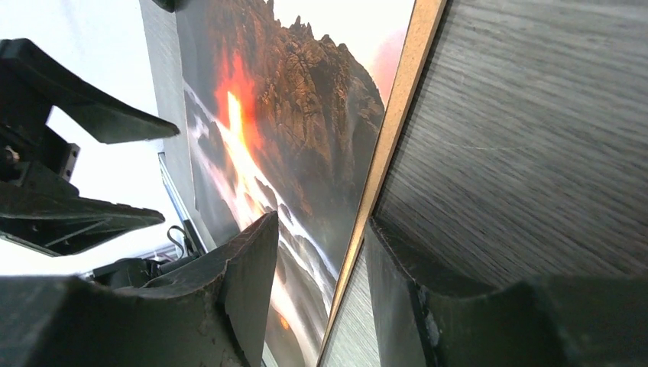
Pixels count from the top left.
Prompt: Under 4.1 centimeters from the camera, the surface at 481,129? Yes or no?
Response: No

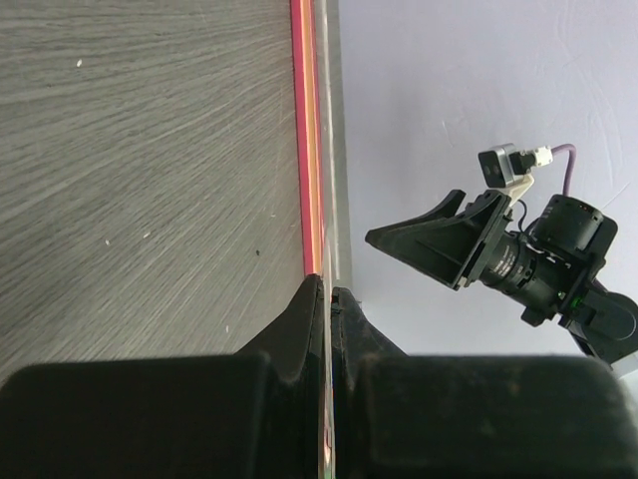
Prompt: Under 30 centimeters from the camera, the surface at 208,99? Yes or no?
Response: Yes

